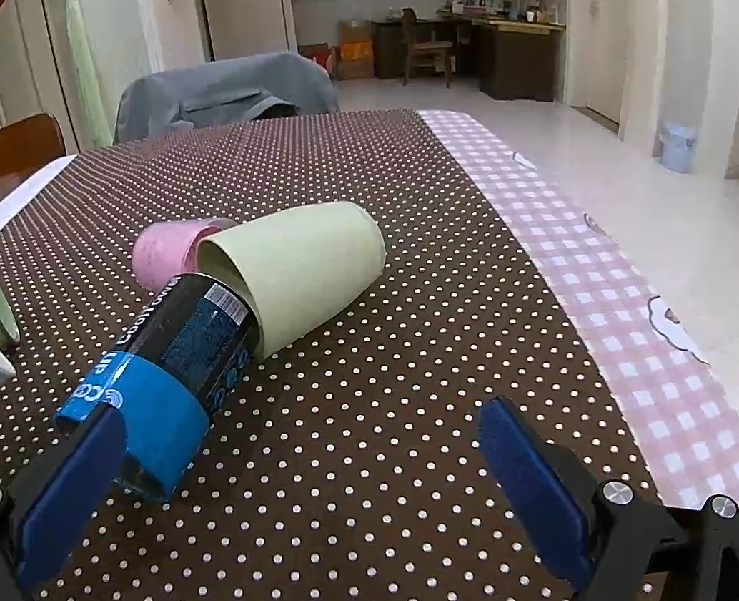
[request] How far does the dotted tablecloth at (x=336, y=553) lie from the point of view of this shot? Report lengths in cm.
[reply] About 16.8 centimeters.
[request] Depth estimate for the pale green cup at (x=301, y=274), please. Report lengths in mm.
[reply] Close to 234 millimeters.
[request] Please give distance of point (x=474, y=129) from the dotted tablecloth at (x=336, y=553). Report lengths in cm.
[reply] About 57.5 centimeters, straight-line.
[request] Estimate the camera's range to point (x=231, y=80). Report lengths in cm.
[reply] Looks like 83.0 centimeters.
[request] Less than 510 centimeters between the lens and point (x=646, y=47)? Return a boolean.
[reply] True
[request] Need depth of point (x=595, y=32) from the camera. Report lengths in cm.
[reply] Roughly 293.0 centimeters.
